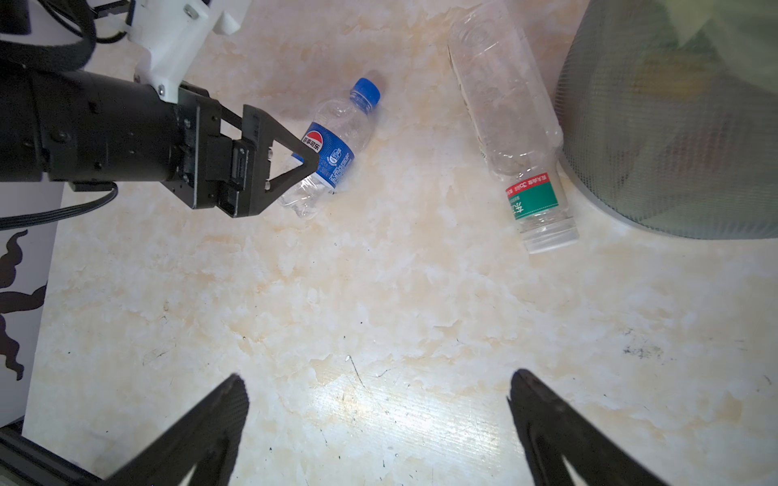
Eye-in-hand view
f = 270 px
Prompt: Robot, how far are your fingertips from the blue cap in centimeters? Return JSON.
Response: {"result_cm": 28.2}

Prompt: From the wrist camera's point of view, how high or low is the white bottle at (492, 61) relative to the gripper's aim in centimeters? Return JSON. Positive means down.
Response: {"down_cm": -10.4}

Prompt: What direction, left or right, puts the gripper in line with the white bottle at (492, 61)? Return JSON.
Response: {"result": "right"}

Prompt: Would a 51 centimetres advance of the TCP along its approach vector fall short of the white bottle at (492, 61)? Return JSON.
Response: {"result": false}

